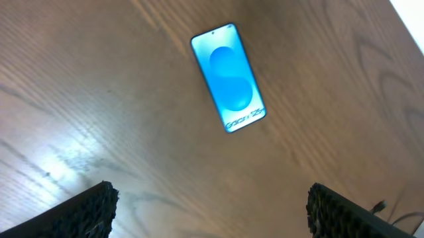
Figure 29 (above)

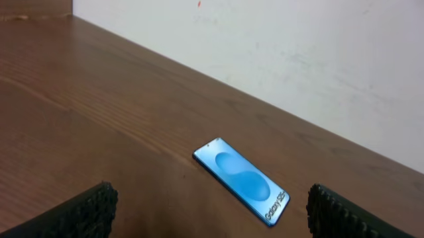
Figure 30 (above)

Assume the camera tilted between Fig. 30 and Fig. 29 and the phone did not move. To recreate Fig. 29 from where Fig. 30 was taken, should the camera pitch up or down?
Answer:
down
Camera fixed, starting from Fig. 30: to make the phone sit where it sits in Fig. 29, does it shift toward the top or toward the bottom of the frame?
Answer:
toward the top
